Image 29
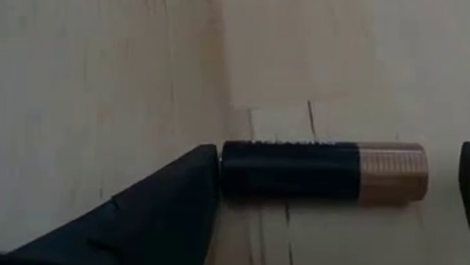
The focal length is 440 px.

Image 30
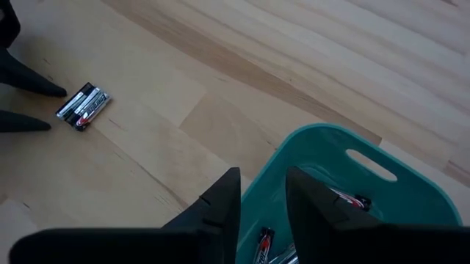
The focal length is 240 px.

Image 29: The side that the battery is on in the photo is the right.
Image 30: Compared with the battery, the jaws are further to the right in the image.
